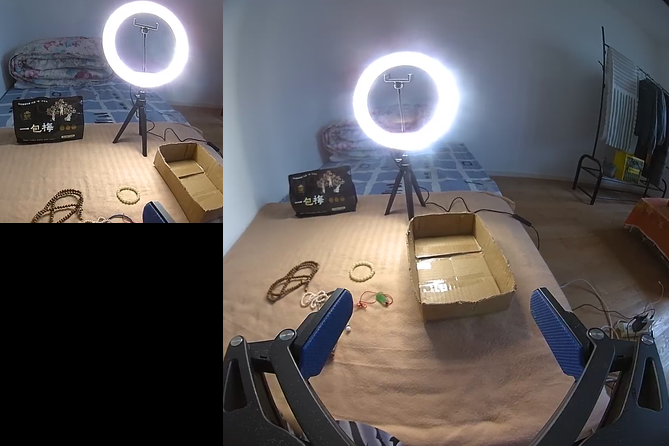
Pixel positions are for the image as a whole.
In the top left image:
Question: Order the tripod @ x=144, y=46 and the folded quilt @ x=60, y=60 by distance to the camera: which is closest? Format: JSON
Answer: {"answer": "tripod"}

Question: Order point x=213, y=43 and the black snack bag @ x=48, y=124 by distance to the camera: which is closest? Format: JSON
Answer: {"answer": "black snack bag @ x=48, y=124"}

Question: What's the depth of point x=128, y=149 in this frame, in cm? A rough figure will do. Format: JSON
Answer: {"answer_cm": 67}

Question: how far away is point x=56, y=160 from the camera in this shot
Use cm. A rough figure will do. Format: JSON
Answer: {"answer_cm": 57}

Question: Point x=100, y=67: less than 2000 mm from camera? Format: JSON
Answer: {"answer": true}

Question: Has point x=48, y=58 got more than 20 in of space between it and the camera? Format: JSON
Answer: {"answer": true}

